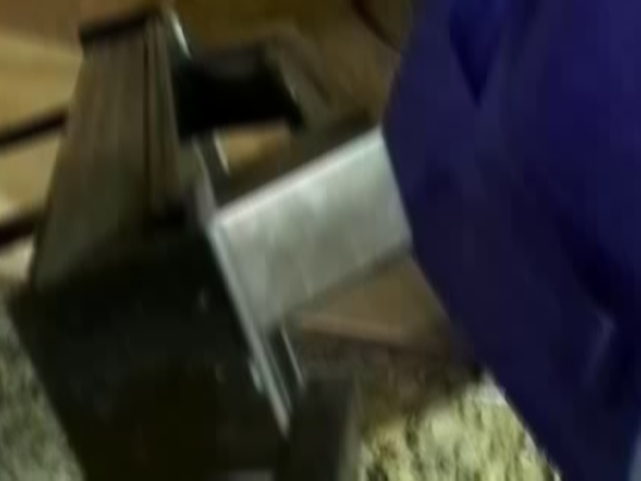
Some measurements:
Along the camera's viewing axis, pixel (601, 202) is 0.386 m out.
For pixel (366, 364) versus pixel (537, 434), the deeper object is pixel (366, 364).
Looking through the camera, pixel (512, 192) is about 0.476 m away.
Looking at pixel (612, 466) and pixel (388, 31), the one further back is pixel (388, 31).
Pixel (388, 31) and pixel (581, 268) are 0.944 m apart.
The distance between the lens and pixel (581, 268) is 0.394 m.
